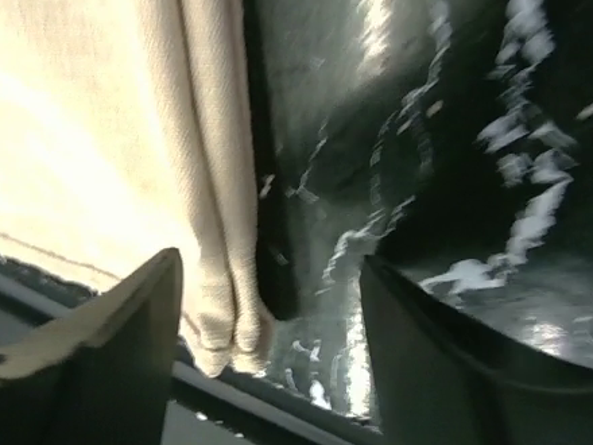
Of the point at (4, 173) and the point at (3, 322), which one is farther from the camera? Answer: point at (3, 322)
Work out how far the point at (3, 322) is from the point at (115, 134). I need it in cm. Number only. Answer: 20.4
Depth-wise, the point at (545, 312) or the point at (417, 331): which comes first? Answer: point at (417, 331)
